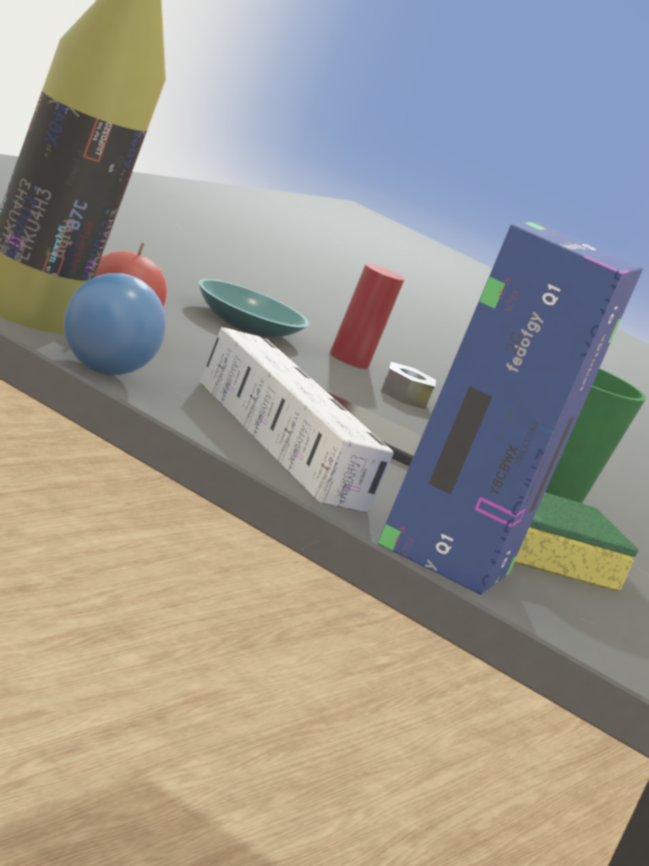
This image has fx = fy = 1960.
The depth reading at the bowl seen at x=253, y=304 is one hundred sixty-three centimetres.
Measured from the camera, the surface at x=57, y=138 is one hundred thirty centimetres away.
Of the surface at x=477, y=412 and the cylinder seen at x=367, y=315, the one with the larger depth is the cylinder seen at x=367, y=315.
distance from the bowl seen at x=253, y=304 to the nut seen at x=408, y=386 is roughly seventeen centimetres
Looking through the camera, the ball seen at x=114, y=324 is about one hundred twenty-five centimetres away.
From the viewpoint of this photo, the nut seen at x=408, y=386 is one hundred fifty-four centimetres away.
